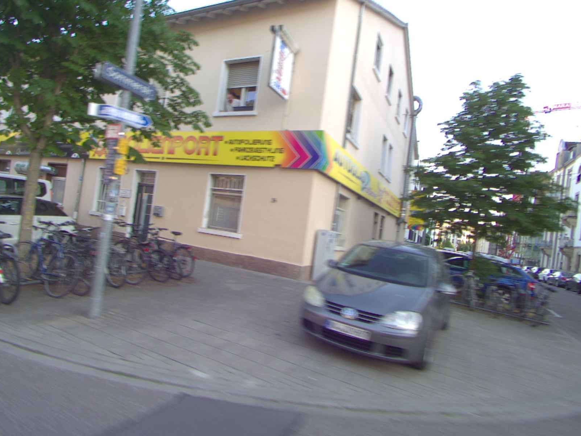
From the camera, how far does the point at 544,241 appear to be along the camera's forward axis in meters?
51.0

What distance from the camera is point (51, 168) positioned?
49.8 feet

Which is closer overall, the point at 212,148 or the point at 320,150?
the point at 320,150

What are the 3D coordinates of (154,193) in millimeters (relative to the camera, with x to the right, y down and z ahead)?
(-4711, -828, 12263)

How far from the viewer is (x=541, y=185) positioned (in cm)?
1092

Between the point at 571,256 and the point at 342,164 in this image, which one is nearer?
the point at 342,164

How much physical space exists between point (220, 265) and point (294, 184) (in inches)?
128

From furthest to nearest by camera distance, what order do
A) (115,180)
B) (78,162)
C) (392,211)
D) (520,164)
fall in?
(392,211), (78,162), (520,164), (115,180)

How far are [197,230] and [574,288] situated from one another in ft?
94.1

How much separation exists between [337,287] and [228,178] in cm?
724

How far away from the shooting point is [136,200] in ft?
42.5

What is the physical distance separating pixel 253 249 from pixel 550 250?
179 ft

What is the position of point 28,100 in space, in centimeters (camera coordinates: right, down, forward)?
(-584, -251, 785)

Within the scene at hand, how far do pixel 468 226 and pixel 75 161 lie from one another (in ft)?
50.9

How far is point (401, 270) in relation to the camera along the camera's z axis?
7.18m

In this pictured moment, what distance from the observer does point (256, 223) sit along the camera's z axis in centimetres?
1043

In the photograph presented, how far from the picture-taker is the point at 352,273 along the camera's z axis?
18.1 feet

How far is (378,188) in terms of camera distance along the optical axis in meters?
16.1

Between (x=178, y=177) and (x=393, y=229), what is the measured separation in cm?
1386

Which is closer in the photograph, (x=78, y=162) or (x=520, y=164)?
(x=520, y=164)

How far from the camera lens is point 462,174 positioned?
11250mm

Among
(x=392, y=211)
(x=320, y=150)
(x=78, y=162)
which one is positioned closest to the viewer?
(x=320, y=150)

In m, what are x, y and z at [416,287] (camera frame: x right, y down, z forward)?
(1.79, 0.96, 5.14)
